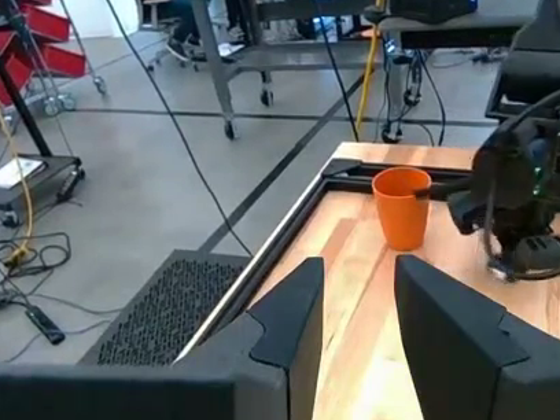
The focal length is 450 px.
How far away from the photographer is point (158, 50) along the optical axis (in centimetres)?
527.0

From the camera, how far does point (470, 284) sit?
554 millimetres

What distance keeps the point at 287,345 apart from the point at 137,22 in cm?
601.4

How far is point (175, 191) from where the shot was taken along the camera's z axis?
2690 millimetres

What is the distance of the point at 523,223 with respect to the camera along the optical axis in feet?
1.552

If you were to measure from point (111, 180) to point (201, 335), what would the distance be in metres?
2.619

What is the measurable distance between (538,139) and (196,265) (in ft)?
2.664

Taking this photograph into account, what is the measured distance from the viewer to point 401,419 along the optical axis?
0.432 m

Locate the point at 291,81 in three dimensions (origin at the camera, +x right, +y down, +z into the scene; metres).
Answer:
(0.112, -1.159, 4.001)

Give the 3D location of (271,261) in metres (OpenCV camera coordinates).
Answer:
(-0.012, 0.076, 0.665)

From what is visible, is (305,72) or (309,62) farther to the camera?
(305,72)

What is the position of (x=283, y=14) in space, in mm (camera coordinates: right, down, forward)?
(29, -1456, 3283)

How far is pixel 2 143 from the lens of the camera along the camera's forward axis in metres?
3.612

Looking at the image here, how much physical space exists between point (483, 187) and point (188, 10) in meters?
4.913

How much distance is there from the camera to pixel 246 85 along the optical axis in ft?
13.408

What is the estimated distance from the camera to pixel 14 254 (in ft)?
7.671

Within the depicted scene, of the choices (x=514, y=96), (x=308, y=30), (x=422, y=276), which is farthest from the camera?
(x=308, y=30)

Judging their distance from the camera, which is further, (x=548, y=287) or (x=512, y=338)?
(x=548, y=287)

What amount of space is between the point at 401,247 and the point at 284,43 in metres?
3.164

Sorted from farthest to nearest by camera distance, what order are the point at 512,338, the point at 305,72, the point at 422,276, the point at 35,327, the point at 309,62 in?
the point at 305,72 > the point at 309,62 > the point at 35,327 > the point at 422,276 > the point at 512,338

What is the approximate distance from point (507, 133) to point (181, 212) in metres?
2.214

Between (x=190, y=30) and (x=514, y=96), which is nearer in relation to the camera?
(x=514, y=96)

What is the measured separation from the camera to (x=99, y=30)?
17.953 ft
